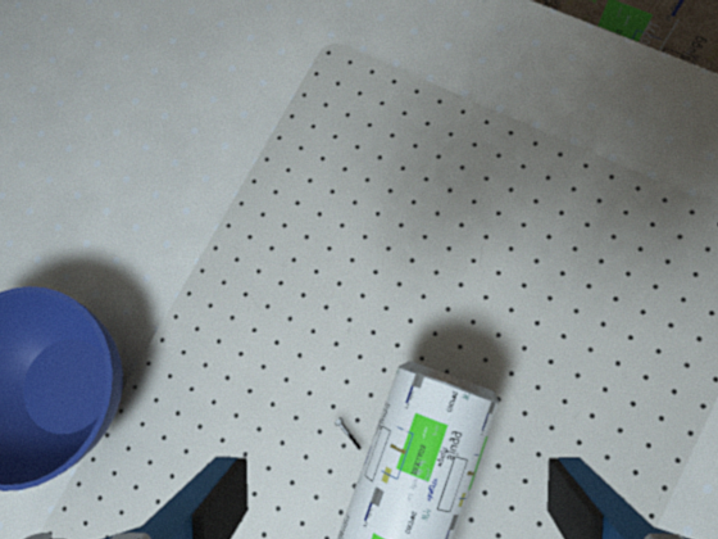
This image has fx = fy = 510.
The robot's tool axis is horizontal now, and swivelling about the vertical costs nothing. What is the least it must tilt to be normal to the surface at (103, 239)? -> roughly 90 deg
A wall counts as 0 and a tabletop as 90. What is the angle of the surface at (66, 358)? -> roughly 90 deg
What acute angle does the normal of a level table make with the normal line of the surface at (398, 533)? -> roughly 2 deg
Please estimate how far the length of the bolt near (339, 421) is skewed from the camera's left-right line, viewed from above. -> roughly 51 deg
